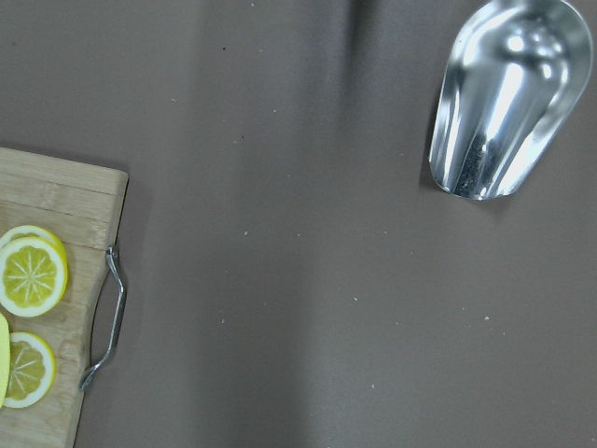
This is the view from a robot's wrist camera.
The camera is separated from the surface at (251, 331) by 35.2 centimeters.
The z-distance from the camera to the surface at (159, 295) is 35.7 centimeters.
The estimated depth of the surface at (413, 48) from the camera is 35.6 centimeters.
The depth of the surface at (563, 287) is 34.1 centimeters.
